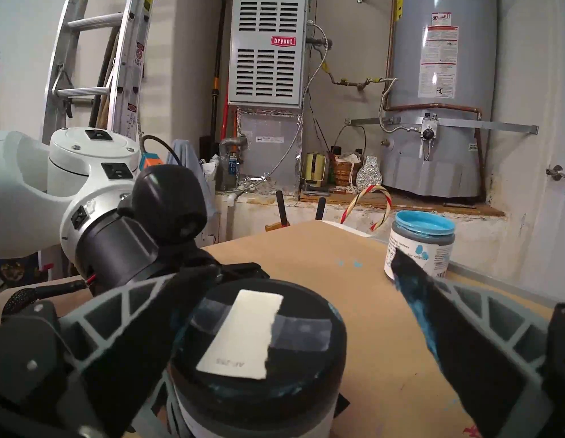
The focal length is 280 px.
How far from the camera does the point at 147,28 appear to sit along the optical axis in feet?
3.325

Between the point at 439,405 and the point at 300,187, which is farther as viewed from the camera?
the point at 300,187

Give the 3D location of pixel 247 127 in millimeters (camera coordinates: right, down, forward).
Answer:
(-193, -494, 1467)

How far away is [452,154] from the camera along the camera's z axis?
1327 millimetres

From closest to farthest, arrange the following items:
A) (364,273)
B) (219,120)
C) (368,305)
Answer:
(368,305)
(364,273)
(219,120)

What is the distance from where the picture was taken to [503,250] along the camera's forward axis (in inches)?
52.09

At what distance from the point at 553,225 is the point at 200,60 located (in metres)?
2.001

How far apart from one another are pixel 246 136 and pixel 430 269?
1348mm

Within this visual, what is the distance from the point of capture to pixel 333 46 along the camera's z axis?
5.811ft

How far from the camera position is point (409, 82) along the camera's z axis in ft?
4.508

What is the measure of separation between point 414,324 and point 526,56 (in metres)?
1.694

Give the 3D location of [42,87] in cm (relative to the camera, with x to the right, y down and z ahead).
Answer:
(-140.1, -73.2, 135.1)

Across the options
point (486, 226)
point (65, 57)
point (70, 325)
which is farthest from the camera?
point (486, 226)

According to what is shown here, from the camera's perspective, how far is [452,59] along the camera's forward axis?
3.991 ft

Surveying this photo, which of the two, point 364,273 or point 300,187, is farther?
point 300,187

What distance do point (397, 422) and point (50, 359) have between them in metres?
0.189

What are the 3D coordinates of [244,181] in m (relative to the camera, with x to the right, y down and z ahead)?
(-0.219, -0.209, 1.561)

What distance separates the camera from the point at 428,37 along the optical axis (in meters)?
1.247

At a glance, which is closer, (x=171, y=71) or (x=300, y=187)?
(x=171, y=71)

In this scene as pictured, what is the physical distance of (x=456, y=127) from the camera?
1290 mm

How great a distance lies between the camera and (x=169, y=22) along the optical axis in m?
1.168

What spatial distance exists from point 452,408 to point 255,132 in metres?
1.465

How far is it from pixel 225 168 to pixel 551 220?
1.655 m
